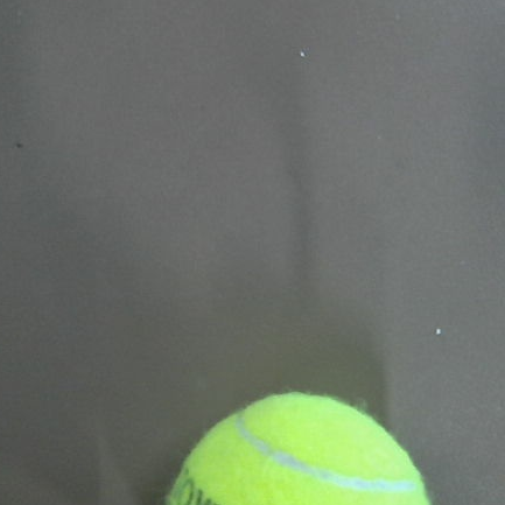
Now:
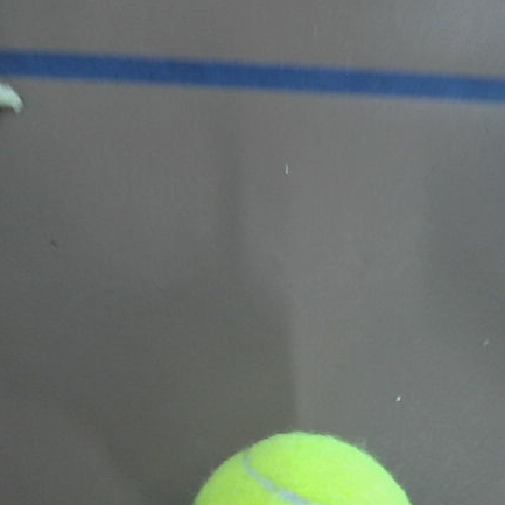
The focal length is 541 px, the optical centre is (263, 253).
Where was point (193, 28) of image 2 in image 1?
out of view
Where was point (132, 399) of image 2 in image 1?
[118, 333]
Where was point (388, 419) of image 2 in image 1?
[427, 356]
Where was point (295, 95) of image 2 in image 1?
out of view
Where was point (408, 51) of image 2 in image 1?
out of view
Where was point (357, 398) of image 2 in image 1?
[389, 331]
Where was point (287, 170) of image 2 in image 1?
[303, 53]
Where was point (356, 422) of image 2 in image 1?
[387, 360]
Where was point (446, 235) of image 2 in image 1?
[498, 132]
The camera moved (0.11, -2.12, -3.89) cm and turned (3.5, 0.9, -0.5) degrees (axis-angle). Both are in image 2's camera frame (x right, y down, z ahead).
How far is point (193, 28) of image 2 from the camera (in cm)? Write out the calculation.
In image 1: out of view, so can't triangulate
Estimated depth ≈ 22.2 cm
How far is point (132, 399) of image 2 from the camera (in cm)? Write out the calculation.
In image 1: (118, 333)
Lens distortion: small
With the camera's turn undone = (118, 333) rotated by (-3.5, -0.9, 0.5) degrees = (106, 366)
Shift in y = 366 - 399 = -33 px
Pixels from centre = 366 - 253 = 113 px
Depth = (focal length × move down - pixels from centre × move ahead) / shift = (541 × (-2.12) - 113 × (-3.89)) / (-33) = (-1146.92 - (-439.57)) / (-33) = -707.35 / (-33) = 21.4 cm
